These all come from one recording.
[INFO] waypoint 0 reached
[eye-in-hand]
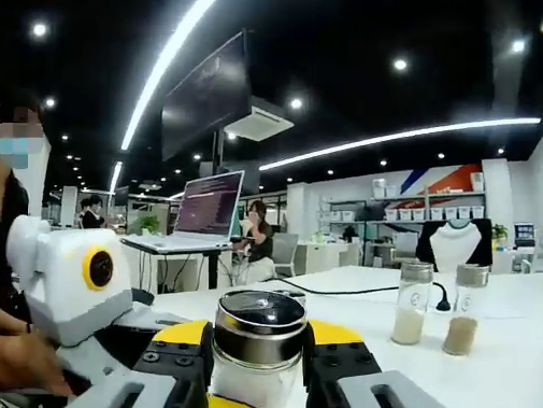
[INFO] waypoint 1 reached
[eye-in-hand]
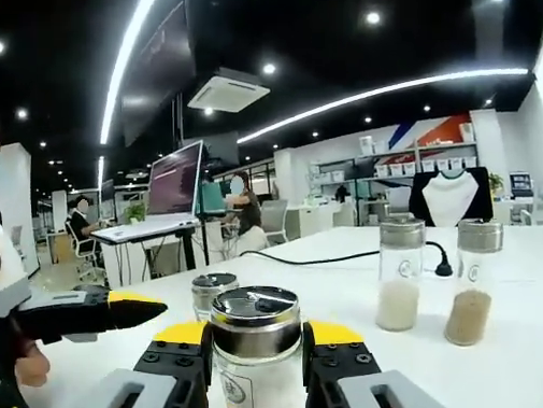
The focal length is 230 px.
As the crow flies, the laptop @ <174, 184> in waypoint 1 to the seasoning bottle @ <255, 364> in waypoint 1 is 0.70 metres.
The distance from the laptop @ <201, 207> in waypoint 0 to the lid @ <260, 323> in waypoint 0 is 0.77 metres.
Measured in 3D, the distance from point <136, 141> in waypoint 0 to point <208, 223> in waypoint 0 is 4.74 metres.
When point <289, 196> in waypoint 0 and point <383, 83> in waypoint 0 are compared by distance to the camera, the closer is point <383, 83> in waypoint 0.
